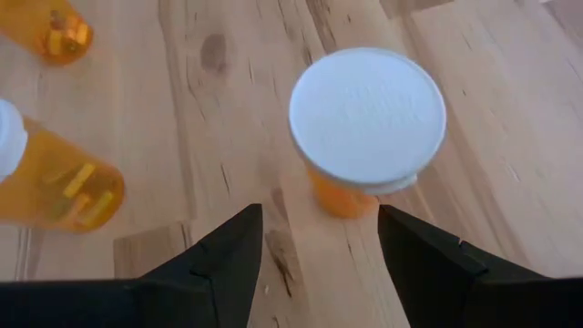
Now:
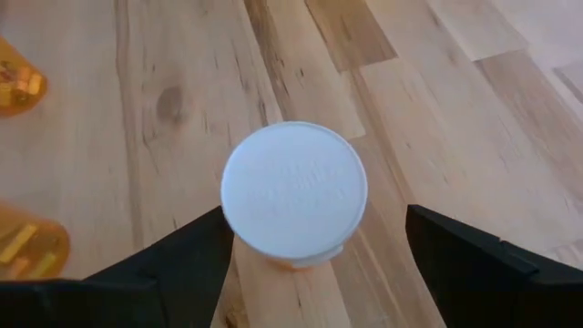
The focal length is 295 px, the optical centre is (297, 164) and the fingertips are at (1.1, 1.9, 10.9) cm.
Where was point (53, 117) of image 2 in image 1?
[101, 68]
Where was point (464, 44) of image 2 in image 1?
out of view
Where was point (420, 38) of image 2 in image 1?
out of view
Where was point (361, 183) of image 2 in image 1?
[438, 108]
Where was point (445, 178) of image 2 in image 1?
[505, 126]
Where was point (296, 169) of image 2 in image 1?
[366, 93]
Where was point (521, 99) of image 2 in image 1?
out of view
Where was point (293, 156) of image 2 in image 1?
[363, 80]
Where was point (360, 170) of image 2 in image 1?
[436, 95]
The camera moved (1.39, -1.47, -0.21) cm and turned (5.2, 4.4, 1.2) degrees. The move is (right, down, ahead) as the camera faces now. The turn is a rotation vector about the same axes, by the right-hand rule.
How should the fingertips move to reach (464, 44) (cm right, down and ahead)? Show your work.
Match in image 1: out of view, so can't triangulate
Estimated depth ≈ 20.9 cm
Right of the camera = (x - centre x) × depth / focal length = (464 - 297) × 20.9 / 295 = 11.8 cm
Down from the camera = (y - centre y) × depth / focal length = (44 - 164) × 20.9 / 295 = -8.5 cm
Offset = (right, down, depth) - fingertips = (11.8, -8.5, 20.9) - (1.1, 1.9, 10.9) = (10.7, -10.4, 10.0) cm
Would closing now pinch that exact spot? no
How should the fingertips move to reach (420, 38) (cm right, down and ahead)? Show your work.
Match in image 1: out of view, so can't triangulate
Estimated depth ≈ 21.4 cm
Right of the camera = (x - centre x) × depth / focal length = (420 - 297) × 21.4 / 295 = 8.9 cm
Down from the camera = (y - centre y) × depth / focal length = (38 - 164) × 21.4 / 295 = -9.1 cm
Offset = (right, down, depth) - fingertips = (8.9, -9.1, 21.4) - (1.1, 1.9, 10.9) = (7.8, -11.0, 10.5) cm
Would closing now pinch that exact spot? no
